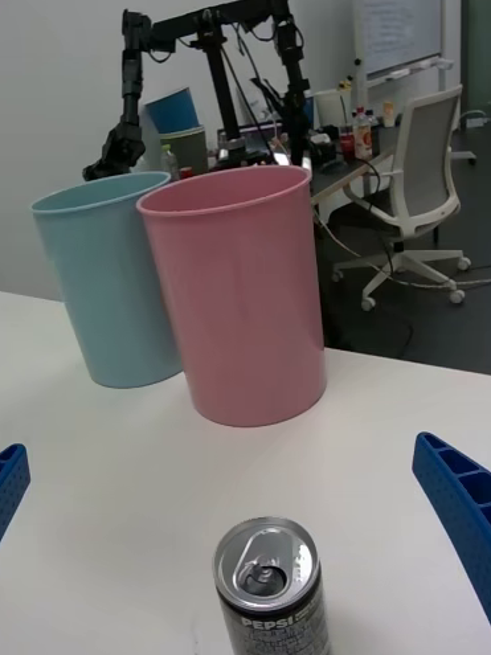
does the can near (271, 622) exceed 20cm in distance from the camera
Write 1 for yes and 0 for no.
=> 1
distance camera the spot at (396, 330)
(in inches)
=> approx. 92.0in
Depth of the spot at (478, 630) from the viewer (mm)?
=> approx. 315mm
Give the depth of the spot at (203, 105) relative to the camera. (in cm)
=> approx. 242.5cm
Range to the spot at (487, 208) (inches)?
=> approx. 141.7in
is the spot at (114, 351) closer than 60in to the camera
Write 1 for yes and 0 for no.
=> 1
